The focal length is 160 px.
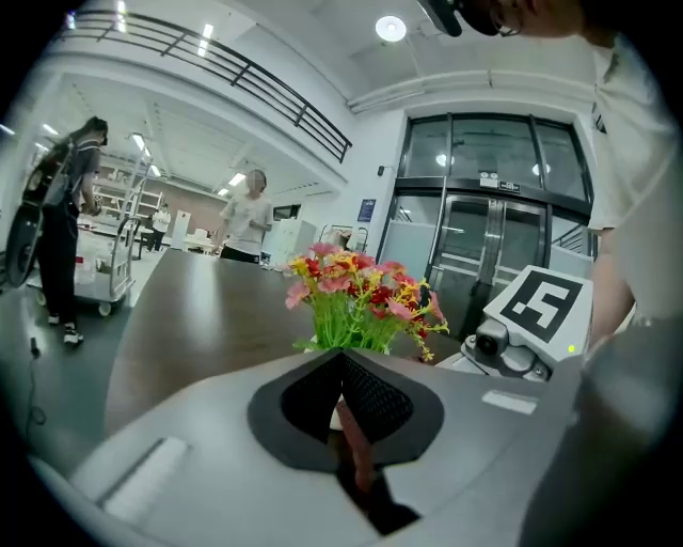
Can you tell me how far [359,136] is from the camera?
10.943ft

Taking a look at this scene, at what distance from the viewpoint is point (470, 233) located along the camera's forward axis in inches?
84.65

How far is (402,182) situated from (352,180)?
3.544 feet

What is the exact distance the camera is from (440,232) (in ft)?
7.901

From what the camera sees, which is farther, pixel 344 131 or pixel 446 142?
pixel 344 131

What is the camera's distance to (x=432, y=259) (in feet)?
7.925

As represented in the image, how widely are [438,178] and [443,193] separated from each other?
33.9cm

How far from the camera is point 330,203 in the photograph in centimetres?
358.6

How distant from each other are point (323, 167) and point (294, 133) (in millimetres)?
878

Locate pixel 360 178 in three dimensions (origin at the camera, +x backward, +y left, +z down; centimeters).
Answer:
(-314.6, -39.4, -191.9)

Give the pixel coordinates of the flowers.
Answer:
(358, 294)

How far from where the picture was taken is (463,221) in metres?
2.222

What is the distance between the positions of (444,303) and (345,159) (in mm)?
3790

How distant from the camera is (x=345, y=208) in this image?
10.784ft

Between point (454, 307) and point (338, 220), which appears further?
point (338, 220)

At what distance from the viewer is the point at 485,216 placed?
78.88 inches

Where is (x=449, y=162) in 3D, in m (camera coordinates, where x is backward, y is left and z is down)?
(-2.395, -2.064, -2.030)
